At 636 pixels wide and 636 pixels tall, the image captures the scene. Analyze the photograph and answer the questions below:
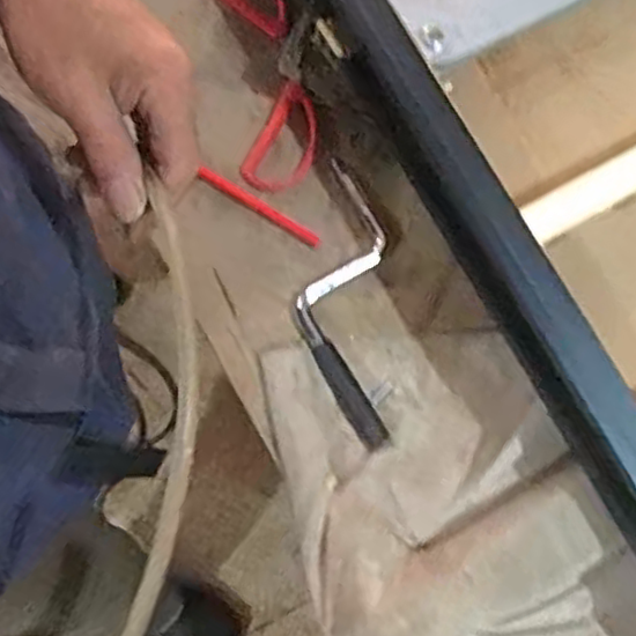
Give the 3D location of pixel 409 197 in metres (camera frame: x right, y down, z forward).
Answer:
(0.077, -0.101, 0.644)

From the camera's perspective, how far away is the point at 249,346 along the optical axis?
1.946 ft

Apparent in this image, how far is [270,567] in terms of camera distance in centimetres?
137.2

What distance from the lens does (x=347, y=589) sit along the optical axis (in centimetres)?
52.2

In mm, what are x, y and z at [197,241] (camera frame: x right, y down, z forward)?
(-96, -61, 615)

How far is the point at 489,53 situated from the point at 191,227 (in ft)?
0.872

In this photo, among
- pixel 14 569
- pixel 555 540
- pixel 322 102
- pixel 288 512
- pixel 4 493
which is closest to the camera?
pixel 4 493

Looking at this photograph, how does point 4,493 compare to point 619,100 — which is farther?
point 619,100

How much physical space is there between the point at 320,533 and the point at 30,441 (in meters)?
0.216

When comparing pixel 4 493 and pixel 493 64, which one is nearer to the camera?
pixel 4 493

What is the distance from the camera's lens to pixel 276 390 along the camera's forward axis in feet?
1.918

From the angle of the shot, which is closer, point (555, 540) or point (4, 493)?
point (4, 493)

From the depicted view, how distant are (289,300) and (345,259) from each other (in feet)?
0.182

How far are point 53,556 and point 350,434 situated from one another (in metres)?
0.307

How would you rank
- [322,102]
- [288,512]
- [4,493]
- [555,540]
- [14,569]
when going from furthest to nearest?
[288,512] > [322,102] > [14,569] > [555,540] > [4,493]

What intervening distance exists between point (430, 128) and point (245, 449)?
98.9cm

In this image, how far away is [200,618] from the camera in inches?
53.65

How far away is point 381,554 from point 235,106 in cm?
38.0

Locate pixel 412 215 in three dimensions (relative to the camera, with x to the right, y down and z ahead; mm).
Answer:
(80, -86, 645)

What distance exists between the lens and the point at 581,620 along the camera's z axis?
549mm

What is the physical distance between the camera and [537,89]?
582mm

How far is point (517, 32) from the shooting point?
0.567m

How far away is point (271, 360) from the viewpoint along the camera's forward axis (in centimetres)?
58.8
